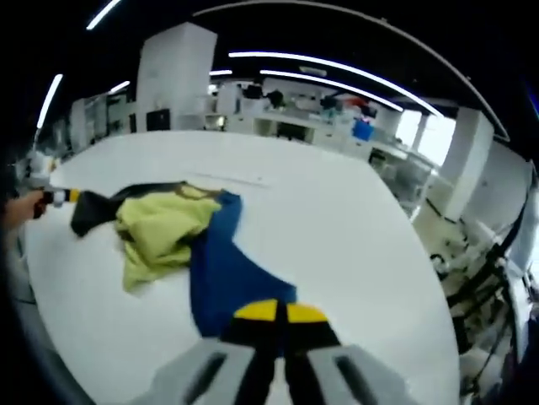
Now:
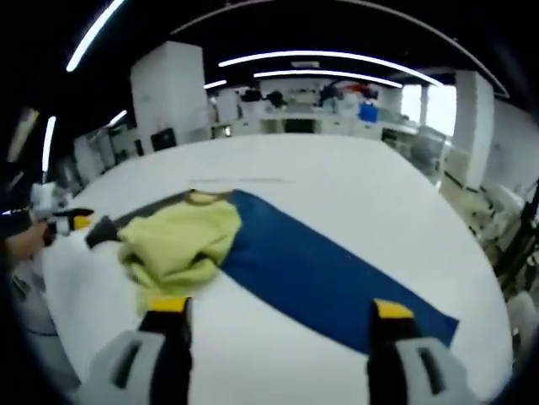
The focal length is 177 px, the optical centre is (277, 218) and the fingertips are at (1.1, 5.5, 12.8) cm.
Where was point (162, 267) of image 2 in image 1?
[154, 249]
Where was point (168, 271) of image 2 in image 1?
[159, 253]
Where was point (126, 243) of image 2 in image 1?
[121, 222]
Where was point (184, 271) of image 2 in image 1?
[172, 254]
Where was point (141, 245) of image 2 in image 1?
[136, 225]
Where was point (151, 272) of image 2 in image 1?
[141, 252]
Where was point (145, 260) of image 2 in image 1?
[137, 239]
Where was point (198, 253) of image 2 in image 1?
[181, 239]
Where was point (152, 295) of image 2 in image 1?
[139, 272]
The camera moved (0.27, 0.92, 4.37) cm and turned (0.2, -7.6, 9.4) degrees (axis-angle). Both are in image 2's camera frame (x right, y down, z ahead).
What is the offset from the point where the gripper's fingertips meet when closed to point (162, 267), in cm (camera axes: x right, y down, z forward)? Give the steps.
Match in image 1: (154, 249)
Lens distortion: too large to triangulate
Estimated depth ≈ 17.4 cm
Right of the camera ≈ -13.9 cm
Down from the camera ≈ 6.0 cm
Offset = (right, down, depth) − fingertips = (-13.9, 6.0, 17.4) − (1.1, 5.5, 12.8) = (-15.0, 0.5, 4.6) cm
Between the fingers? no
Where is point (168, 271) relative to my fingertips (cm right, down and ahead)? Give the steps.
Match in image 1: (159, 253)
Lens distortion: too large to triangulate
Estimated depth ≈ 17.7 cm
Right of the camera ≈ -13.2 cm
Down from the camera ≈ 6.4 cm
Offset = (right, down, depth) − fingertips = (-13.2, 6.4, 17.7) − (1.1, 5.5, 12.8) = (-14.3, 0.9, 4.9) cm
Between the fingers? no
